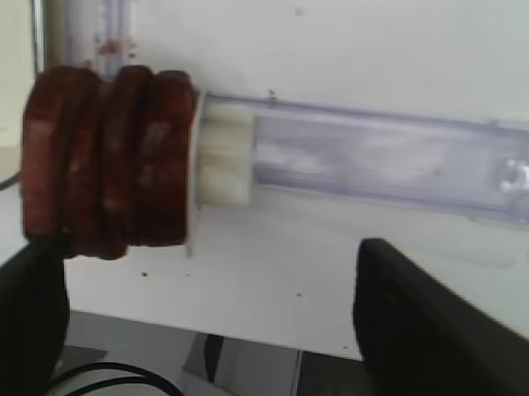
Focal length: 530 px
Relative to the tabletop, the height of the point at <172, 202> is 5.5 centimeters.
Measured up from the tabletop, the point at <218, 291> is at 0.0 centimeters.
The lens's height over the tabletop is 19.0 centimeters.
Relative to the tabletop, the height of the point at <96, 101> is 4.9 centimeters.
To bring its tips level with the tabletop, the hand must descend 8.6 centimeters.
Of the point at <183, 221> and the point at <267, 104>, the point at <183, 221> is higher.
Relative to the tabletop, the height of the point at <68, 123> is 5.6 centimeters.
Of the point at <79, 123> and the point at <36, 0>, the point at <79, 123> is higher.
